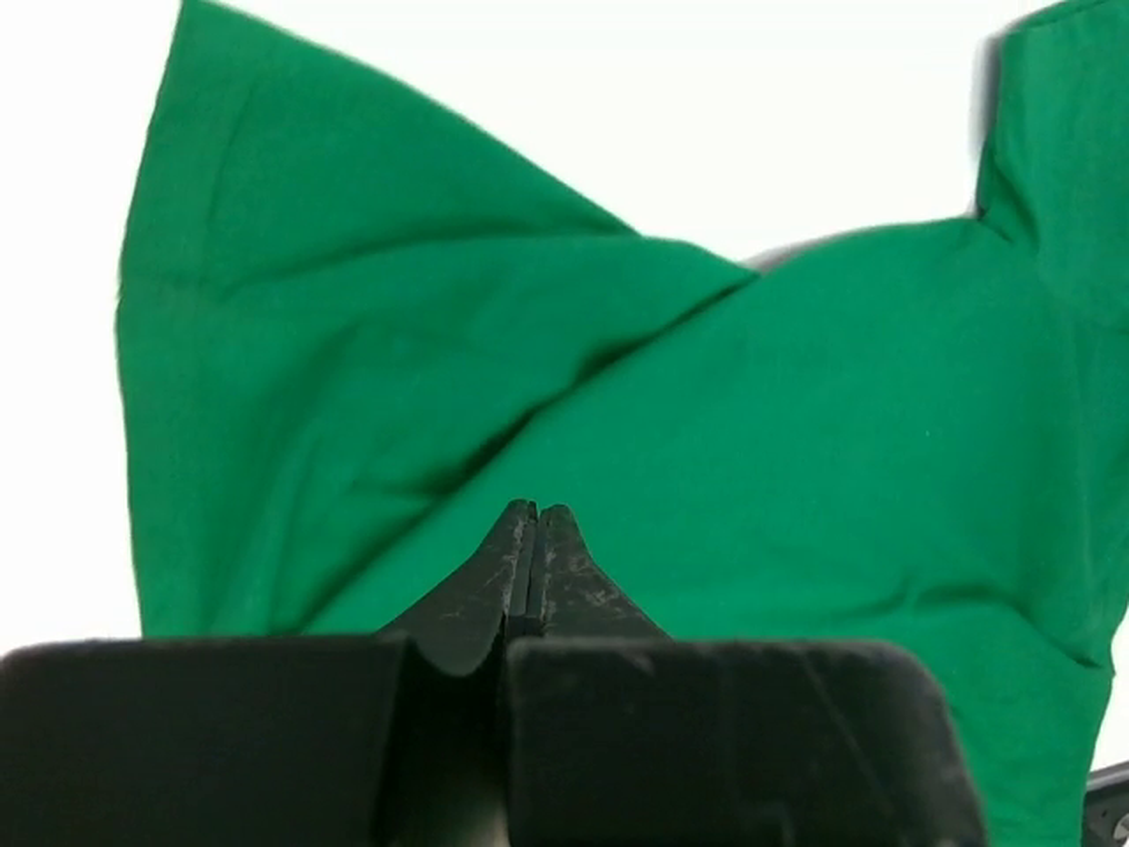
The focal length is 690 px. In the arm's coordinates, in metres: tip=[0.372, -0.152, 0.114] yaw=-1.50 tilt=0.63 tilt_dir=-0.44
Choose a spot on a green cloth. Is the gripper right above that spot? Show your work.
Green cloth: pixel (385, 334)
Where the gripper would land: (467, 403)
Offset right in the picture: about -0.023 m
Offset up in the picture: about 0.025 m
Picture right, in the arm's axes = (cos(yaw), sin(yaw)) = (cos(-1.50), sin(-1.50)) = (0.071, -0.997)
Picture up, in the arm's axes = (-sin(yaw), cos(yaw)) = (0.997, 0.071)
Move = offset right * picture right + offset up * picture up = -0.023 * (0.071, -0.997) + 0.025 * (0.997, 0.071) = (0.023, 0.025) m
Goal = tip + move = (0.372, -0.152) + (0.023, 0.025) = (0.395, -0.127) m
Distance to move = sqrt(0.023^2 + 0.025^2) = 0.034 m
Lined up (within 0.02 m)? 0.034 >= 0.02, so no
